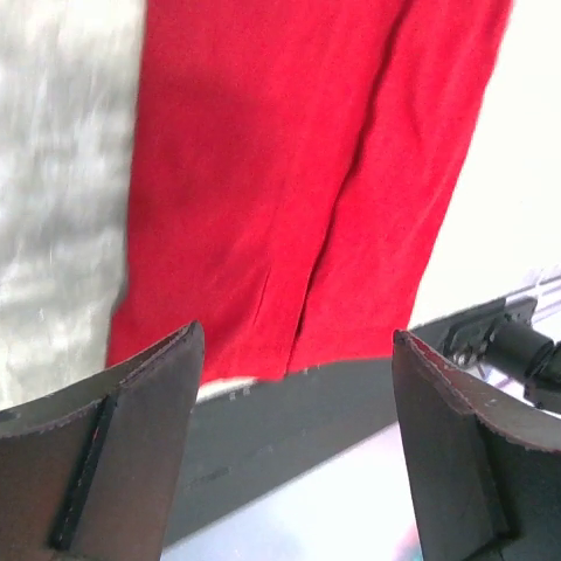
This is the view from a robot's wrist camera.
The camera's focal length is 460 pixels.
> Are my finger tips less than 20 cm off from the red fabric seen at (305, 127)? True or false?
True
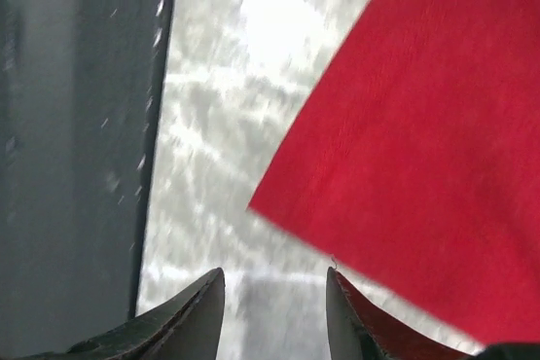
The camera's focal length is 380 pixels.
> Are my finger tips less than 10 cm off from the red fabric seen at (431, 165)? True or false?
True
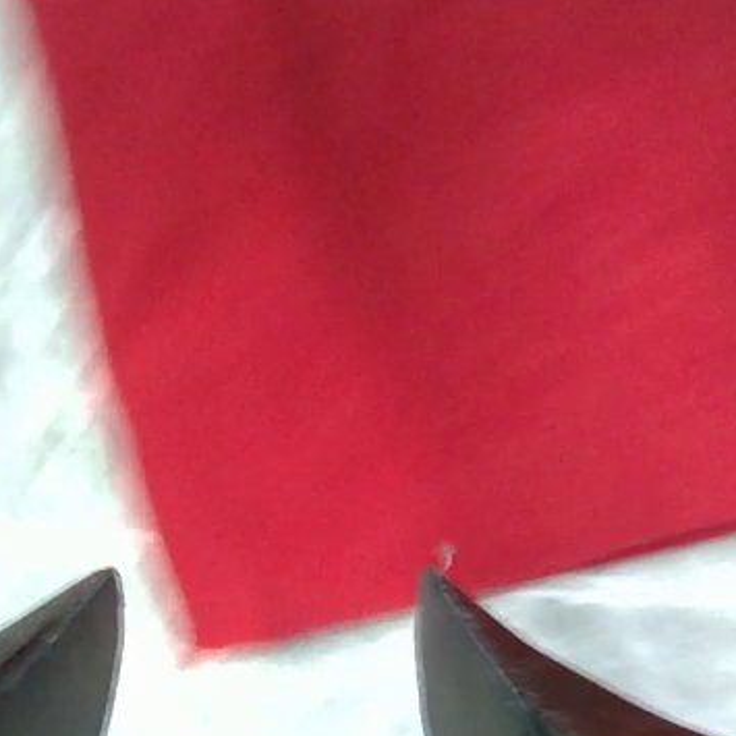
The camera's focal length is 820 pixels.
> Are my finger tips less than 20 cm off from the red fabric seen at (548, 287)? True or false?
True
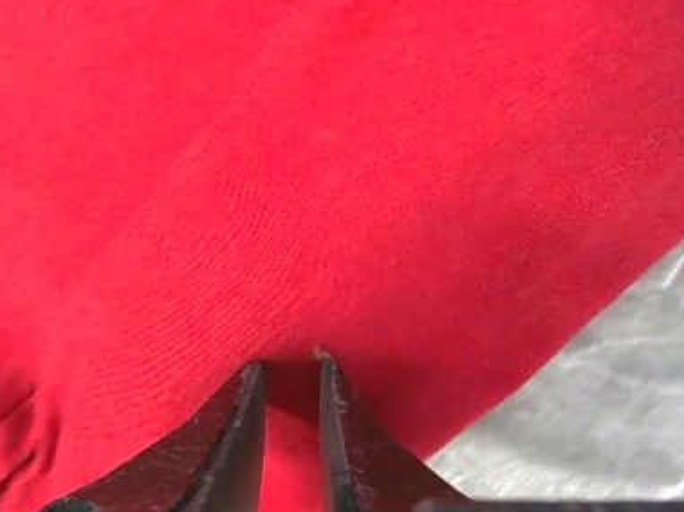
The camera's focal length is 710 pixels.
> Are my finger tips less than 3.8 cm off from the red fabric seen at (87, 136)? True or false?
False
